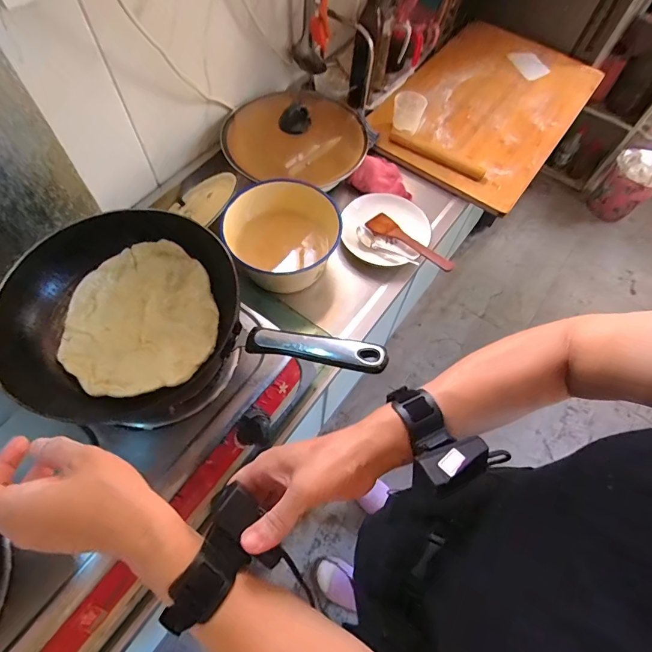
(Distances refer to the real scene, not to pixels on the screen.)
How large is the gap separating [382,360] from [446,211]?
0.715m

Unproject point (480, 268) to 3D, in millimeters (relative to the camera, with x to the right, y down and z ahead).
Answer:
(792, -297, 2034)

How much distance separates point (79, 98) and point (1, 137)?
0.135 m

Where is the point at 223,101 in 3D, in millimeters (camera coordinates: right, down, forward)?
(-234, -512, 904)

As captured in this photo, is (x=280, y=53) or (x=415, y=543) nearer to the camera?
(x=415, y=543)

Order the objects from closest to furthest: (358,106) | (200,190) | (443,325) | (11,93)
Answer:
(11,93) → (200,190) → (358,106) → (443,325)

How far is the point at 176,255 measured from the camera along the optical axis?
2.092 feet

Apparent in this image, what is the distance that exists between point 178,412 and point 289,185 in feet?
1.541

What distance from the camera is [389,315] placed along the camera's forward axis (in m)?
1.821

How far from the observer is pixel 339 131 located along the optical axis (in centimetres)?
96.9

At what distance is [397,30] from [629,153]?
145.3 cm

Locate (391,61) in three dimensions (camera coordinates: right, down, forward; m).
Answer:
(0.182, -0.733, 1.101)

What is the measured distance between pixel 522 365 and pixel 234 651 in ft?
1.041

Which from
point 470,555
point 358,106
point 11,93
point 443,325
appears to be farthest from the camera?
point 443,325

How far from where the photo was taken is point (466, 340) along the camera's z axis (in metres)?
1.842

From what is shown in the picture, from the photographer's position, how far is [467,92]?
4.013 feet

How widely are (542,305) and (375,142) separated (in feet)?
4.607

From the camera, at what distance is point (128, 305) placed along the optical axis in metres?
0.624

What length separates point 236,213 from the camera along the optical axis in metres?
0.805

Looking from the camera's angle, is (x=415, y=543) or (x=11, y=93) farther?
(x=11, y=93)

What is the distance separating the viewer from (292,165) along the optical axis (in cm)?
103.3

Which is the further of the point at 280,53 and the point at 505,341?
the point at 280,53

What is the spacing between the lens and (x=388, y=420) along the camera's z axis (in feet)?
1.140
